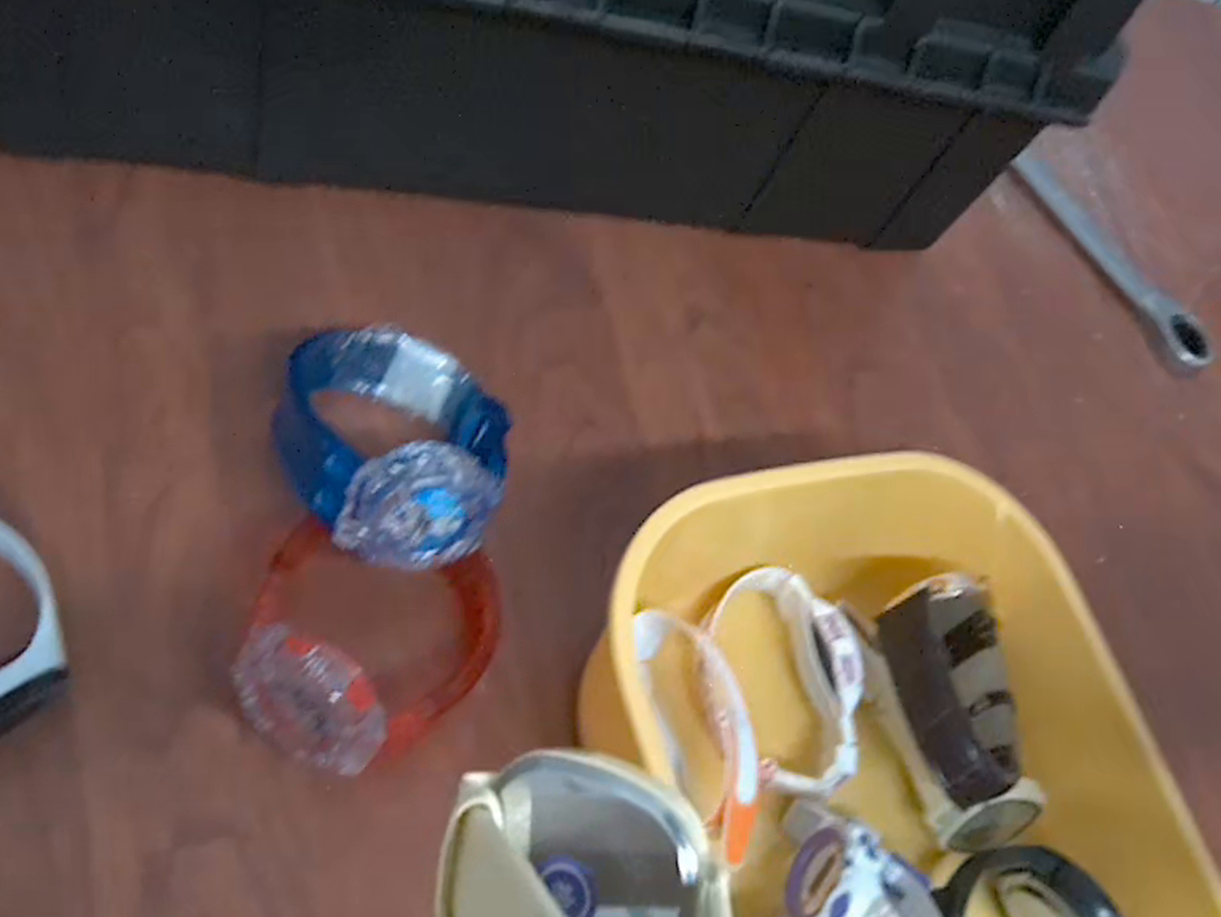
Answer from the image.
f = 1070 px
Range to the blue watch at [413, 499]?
28.1 cm
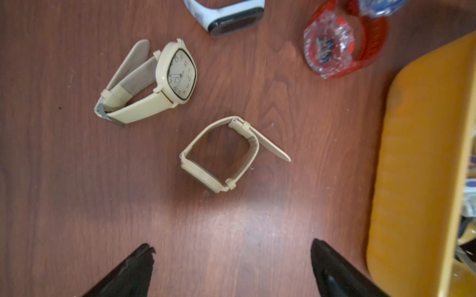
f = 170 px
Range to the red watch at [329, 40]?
12.1 cm
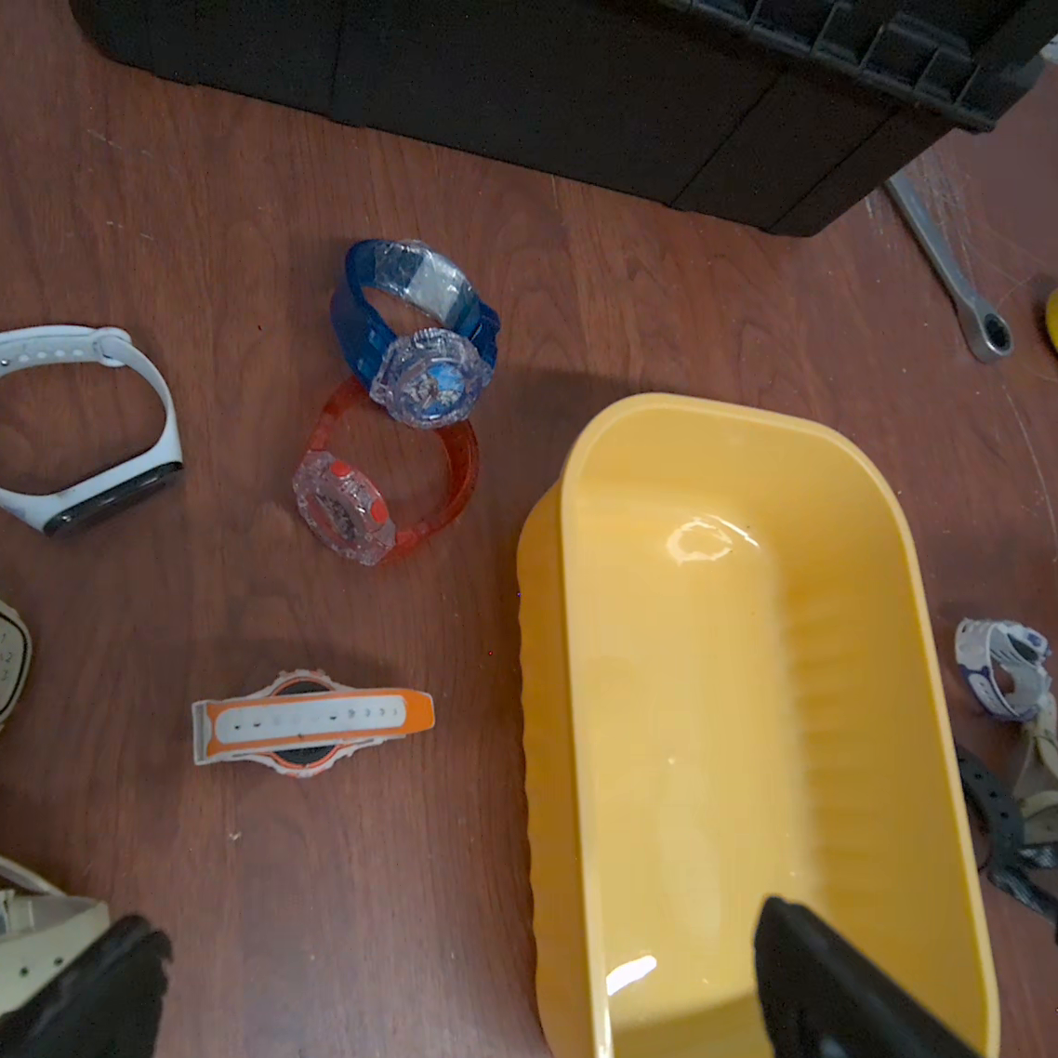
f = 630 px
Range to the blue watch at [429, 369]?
21.7 cm
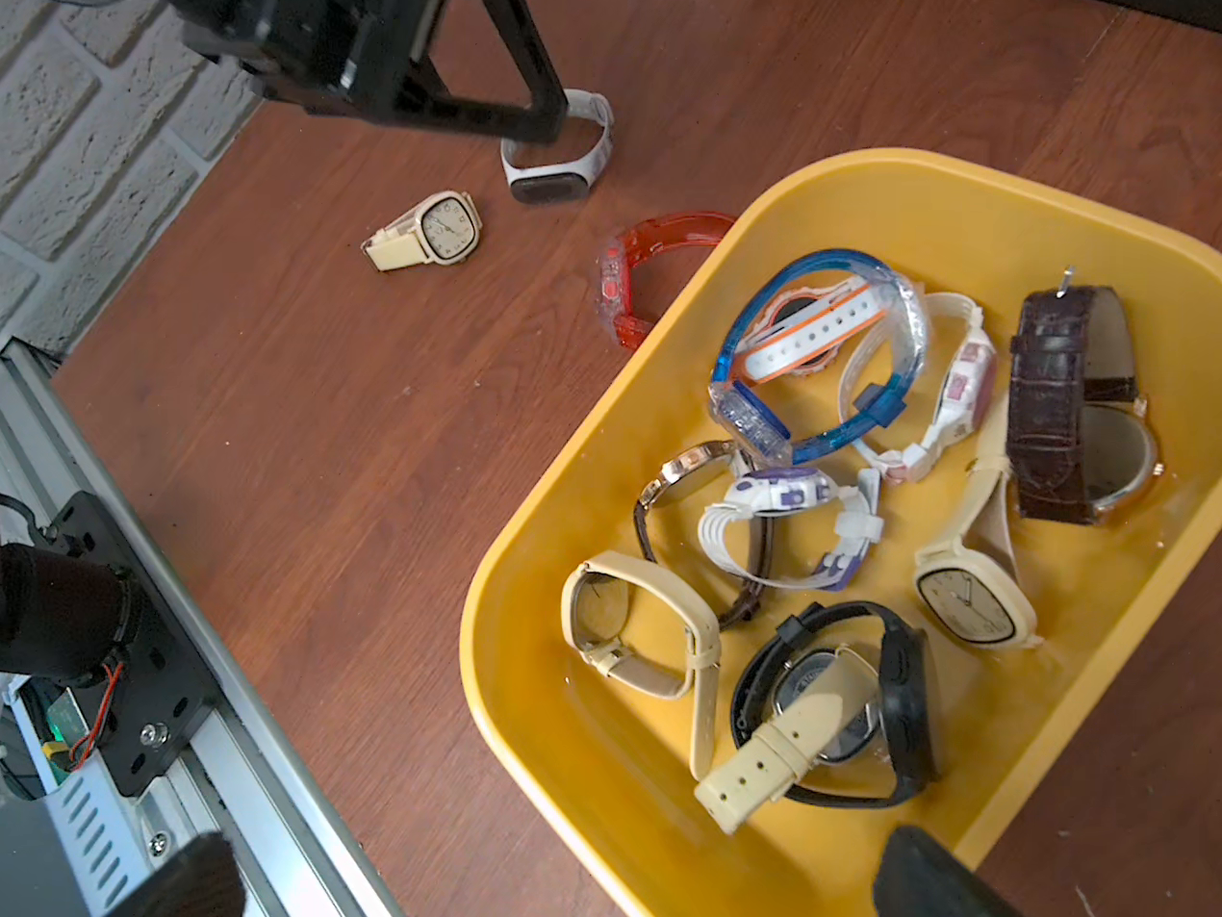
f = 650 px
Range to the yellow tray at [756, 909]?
21.0 cm
